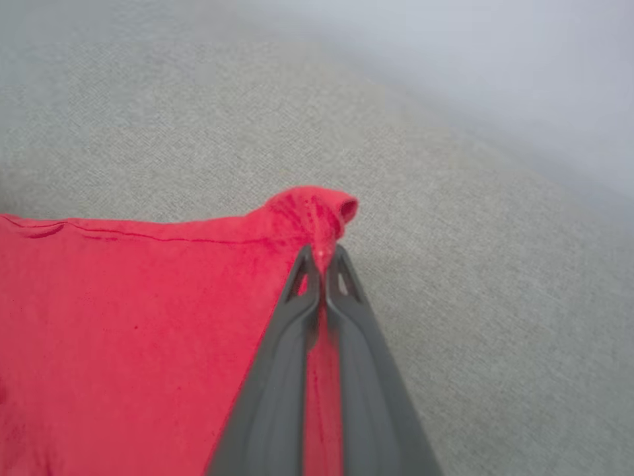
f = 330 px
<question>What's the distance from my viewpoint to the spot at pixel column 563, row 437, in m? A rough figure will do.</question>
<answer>0.19 m.</answer>
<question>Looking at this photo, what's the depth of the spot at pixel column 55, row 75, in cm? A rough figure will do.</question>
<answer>29 cm.</answer>
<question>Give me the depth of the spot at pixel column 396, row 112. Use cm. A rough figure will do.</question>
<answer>30 cm.</answer>
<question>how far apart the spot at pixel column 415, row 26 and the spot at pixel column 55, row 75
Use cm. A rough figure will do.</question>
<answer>41 cm.</answer>
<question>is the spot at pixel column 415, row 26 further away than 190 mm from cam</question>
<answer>Yes.</answer>
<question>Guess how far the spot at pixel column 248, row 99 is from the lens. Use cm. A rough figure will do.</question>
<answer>29 cm.</answer>
